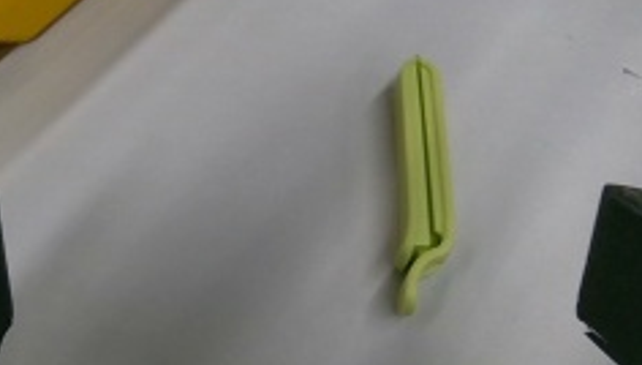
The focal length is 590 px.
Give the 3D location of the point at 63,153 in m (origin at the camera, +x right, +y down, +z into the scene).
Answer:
(-0.071, -0.008, 0.157)

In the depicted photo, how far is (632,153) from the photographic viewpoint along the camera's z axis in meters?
0.162

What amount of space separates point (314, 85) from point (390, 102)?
22mm

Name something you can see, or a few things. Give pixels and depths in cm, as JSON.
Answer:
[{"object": "small yellow-green plastic clip", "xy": [425, 178], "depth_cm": 14.5}]

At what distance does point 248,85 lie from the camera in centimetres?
17.0

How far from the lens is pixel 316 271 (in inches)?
5.65

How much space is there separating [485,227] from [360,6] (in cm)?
7.9

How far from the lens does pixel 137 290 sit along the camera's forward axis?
0.457 ft

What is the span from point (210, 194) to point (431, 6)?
90mm

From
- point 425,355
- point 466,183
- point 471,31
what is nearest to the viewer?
point 425,355

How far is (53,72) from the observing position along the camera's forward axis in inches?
6.72

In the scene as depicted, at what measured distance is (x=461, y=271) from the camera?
145mm

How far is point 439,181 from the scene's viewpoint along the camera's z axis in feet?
0.469

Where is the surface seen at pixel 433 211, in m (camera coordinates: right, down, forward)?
(0.025, 0.007, 0.138)

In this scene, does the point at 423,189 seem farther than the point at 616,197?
Yes

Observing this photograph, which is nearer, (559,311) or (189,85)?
(559,311)

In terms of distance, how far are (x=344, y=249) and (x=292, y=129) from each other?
0.123ft

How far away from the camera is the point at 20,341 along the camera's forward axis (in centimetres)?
13.2
